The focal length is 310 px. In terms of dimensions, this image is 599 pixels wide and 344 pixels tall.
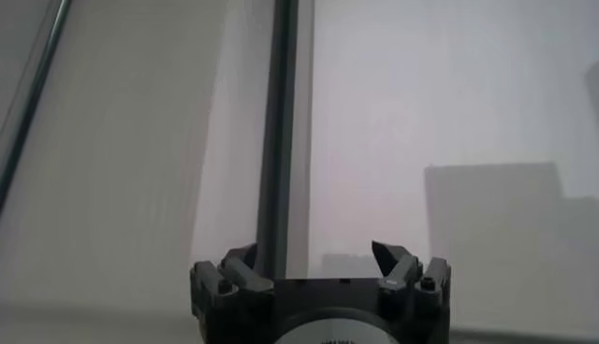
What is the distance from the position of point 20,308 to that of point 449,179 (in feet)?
4.776

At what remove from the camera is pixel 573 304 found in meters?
0.753

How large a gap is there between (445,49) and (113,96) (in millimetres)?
1246

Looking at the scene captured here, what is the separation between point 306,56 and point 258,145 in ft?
1.267

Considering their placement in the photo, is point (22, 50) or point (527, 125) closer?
point (527, 125)

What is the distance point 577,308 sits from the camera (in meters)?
0.748

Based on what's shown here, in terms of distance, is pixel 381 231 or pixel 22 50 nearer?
pixel 381 231

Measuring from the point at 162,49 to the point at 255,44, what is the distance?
0.374 meters

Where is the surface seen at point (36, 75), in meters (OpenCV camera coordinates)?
(-1.047, -0.404, 1.203)

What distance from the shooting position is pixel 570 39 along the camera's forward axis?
0.984 metres

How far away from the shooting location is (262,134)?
1105 mm

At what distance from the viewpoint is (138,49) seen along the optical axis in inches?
48.35

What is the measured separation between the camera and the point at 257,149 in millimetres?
1093

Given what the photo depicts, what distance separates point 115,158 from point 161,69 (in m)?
0.383

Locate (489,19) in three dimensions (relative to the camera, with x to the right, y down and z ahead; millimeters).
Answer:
(654, -555, 1066)

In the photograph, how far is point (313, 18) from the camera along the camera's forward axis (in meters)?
1.191

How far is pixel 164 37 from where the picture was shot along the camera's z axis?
122.5cm

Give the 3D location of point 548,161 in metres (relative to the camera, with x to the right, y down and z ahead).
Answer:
(0.719, -0.048, 0.887)

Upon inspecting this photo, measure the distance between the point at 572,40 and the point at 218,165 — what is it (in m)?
1.232

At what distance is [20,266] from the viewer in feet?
3.489
